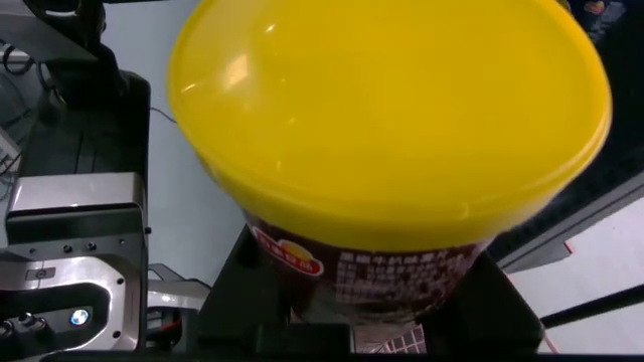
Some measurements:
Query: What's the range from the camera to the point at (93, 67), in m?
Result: 0.441 m
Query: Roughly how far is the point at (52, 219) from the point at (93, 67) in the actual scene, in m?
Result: 0.206 m
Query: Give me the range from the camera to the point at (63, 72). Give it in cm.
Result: 43.5 cm
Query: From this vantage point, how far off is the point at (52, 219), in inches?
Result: 15.3 in
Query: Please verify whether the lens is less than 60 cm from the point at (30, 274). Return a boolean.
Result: true
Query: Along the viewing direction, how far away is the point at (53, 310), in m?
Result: 0.359 m
